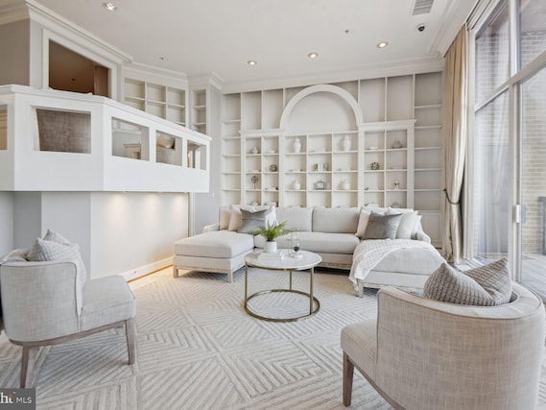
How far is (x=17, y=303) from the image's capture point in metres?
1.51

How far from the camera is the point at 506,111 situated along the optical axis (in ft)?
10.3

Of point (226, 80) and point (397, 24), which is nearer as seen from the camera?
point (397, 24)

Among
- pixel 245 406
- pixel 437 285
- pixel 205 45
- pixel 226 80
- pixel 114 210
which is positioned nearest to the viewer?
pixel 437 285

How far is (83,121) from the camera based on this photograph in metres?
2.82

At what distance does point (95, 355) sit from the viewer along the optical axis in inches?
73.9

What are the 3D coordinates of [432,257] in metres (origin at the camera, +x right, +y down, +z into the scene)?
(1.52, 0.50, 2.75)

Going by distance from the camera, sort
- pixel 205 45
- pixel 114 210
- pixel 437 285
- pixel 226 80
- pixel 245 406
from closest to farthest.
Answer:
pixel 437 285
pixel 245 406
pixel 114 210
pixel 205 45
pixel 226 80

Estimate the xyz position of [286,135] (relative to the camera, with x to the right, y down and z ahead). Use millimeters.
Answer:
(266, -1364, 5736)

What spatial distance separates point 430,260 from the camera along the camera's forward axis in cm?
274

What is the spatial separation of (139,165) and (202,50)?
241cm

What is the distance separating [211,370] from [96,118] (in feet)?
7.81

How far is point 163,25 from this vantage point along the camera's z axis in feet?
12.5

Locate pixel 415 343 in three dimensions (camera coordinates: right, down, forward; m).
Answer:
(0.52, 0.50, 1.05)

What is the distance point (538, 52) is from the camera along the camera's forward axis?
8.36ft

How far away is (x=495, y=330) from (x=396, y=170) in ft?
14.6

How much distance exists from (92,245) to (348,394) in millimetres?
2879

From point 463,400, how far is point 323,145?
5.03 metres

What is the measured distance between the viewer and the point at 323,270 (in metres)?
3.94

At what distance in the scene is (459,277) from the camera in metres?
1.11

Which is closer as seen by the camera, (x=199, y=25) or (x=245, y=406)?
(x=245, y=406)

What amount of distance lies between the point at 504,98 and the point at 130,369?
4278 mm
